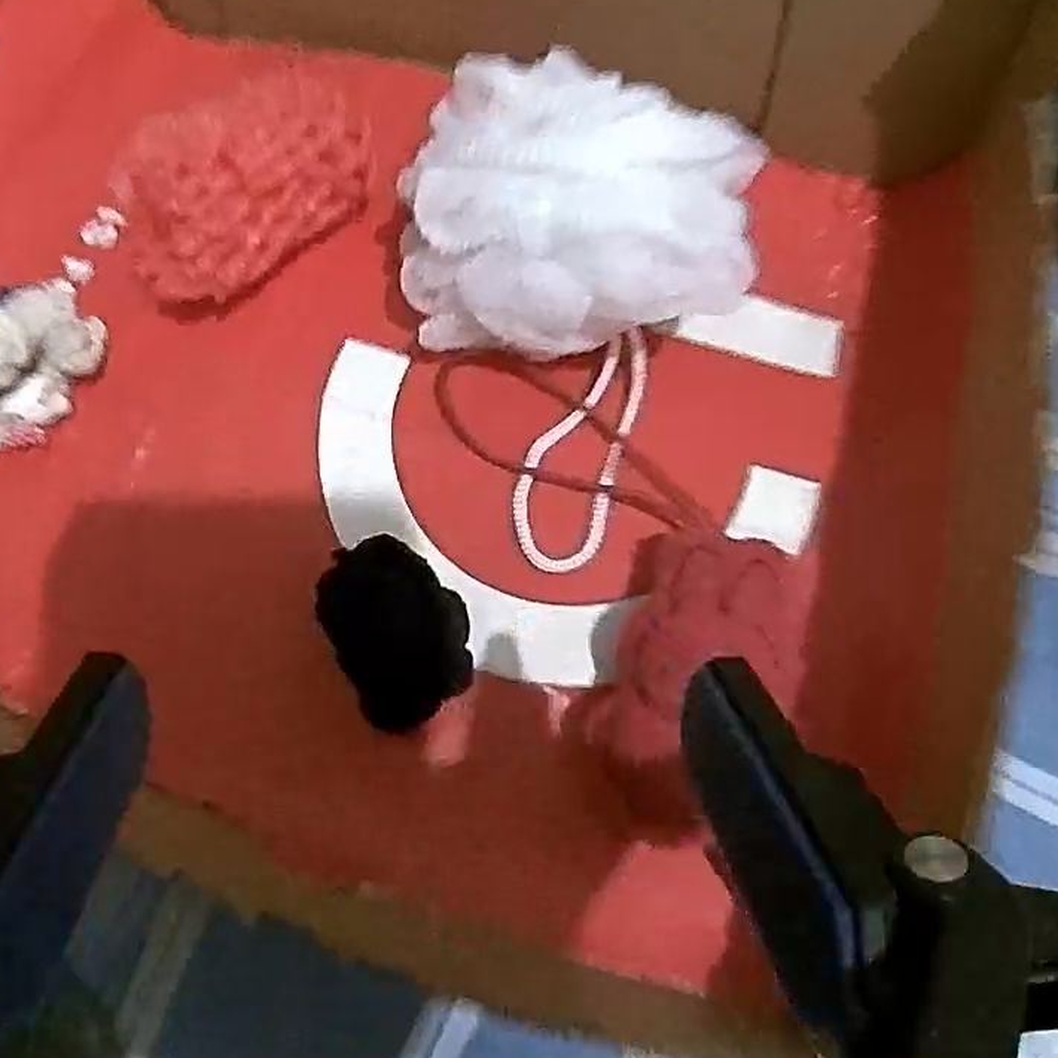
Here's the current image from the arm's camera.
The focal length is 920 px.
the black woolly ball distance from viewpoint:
19.6 cm
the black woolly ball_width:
3.1 cm
